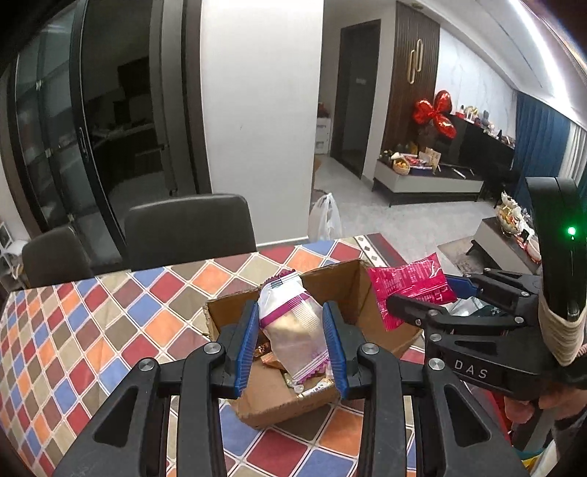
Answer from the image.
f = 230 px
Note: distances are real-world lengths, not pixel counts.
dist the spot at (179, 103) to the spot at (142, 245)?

84.9 centimeters

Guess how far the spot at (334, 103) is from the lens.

270.2 centimeters

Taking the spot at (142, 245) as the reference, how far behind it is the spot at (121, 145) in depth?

161.0 centimeters

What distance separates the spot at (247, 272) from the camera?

48.5 centimeters

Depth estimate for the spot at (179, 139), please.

104.1 centimeters

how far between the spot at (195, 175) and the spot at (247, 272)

87.1 centimeters

